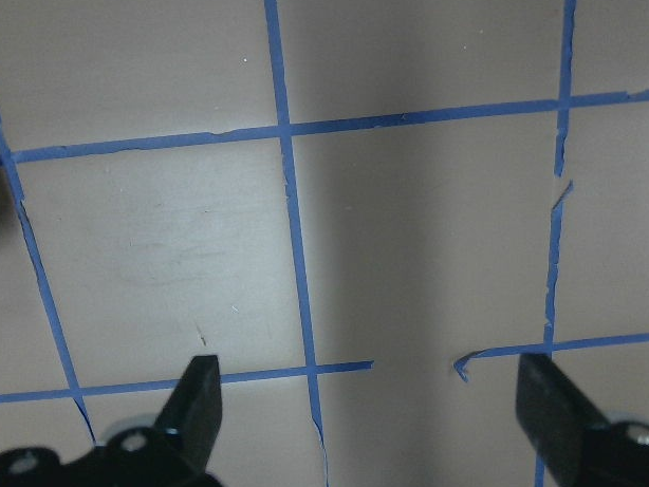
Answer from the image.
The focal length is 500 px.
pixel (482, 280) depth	18.3 inches
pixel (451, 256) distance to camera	18.0 inches
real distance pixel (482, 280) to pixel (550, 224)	3.1 inches
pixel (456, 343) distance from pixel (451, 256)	3.7 inches
